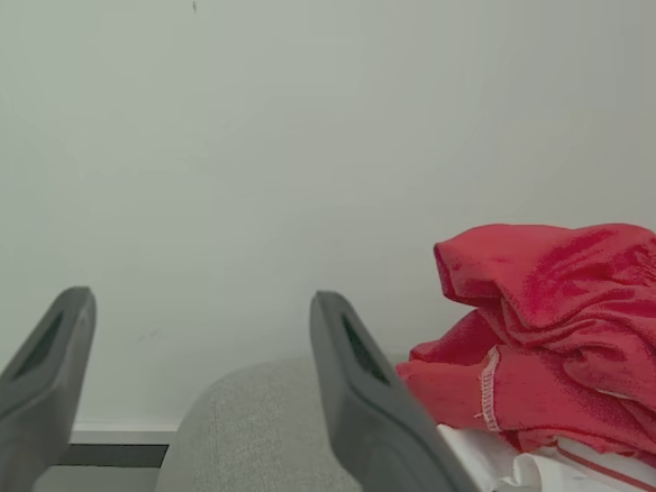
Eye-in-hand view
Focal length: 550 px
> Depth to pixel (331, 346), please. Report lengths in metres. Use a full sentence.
In camera coordinates, pixel (331, 346) has a depth of 0.093 metres.
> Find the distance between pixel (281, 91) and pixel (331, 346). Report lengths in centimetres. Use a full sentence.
The 3D distance between pixel (281, 91) and pixel (331, 346) comes to 53.4 centimetres.
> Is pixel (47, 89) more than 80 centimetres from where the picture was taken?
no
